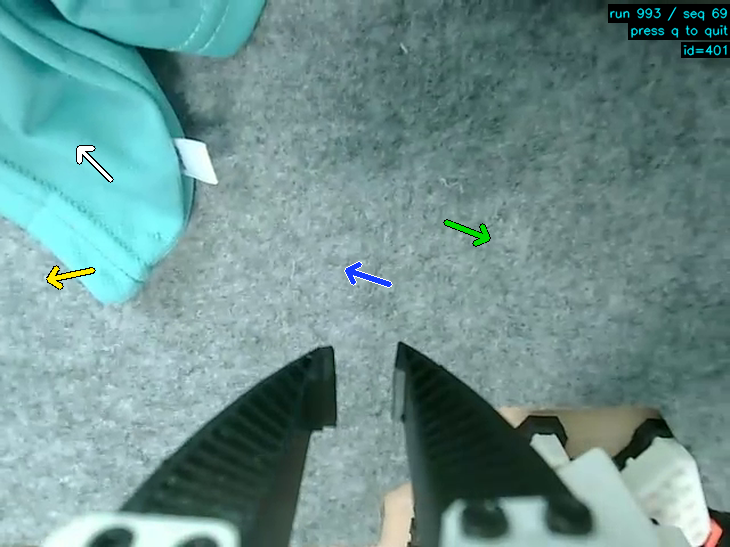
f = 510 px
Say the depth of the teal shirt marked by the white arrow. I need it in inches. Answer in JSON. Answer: {"value_in": 6.0}
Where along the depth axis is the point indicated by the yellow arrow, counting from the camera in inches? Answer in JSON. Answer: {"value_in": 7.4}
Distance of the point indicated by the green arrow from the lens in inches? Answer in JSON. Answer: {"value_in": 7.4}
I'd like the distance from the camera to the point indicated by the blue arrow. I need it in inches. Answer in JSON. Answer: {"value_in": 7.5}
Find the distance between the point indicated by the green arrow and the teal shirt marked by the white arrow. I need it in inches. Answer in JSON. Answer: {"value_in": 5.4}
